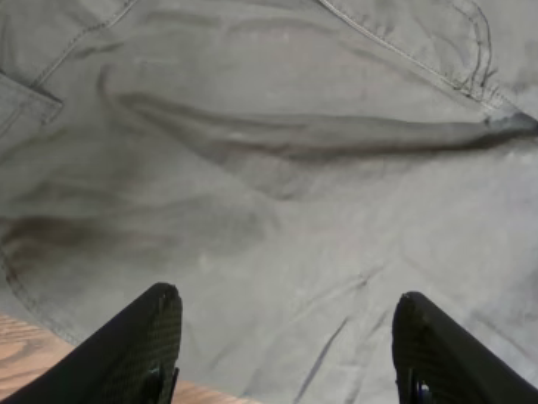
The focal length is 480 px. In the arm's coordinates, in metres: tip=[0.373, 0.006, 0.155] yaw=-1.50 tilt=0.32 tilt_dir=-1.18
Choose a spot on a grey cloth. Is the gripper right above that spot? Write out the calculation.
Grey cloth: at (235, 111)
Where the gripper would land: (190, 97)
Error right in the image: about 0.022 m
Error up in the image: about -0.009 m
Image right, in the arm's axes = (cos(yaw), sin(yaw)) = (cos(-1.50), sin(-1.50)) = (0.071, -0.997)
Image up, in the arm's axes = (-sin(yaw), cos(yaw)) = (0.997, 0.071)
Move = error right * image right + error up * image up = 0.022 * (0.071, -0.997) + (-0.009) * (0.997, 0.071) = (-0.007, -0.023) m
Goal = tip + move = (0.373, 0.006) + (-0.007, -0.023) = (0.366, -0.017) m
Length of the move = sqrt((-0.007)^2 + (-0.023)^2) = 0.024 m
Lined up (within 0.02 m)? 0.024 >= 0.02, so no
